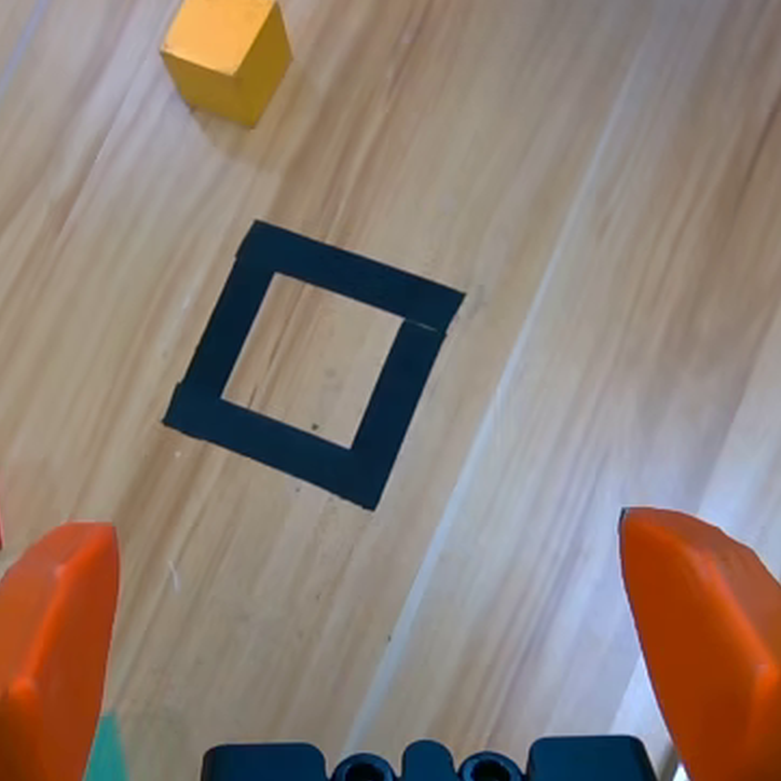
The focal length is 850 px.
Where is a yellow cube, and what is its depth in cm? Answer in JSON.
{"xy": [225, 48], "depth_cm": 35.8}
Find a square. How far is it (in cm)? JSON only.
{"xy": [354, 471], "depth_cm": 36.0}
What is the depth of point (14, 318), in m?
0.400
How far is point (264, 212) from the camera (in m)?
0.386
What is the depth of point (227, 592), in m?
0.362
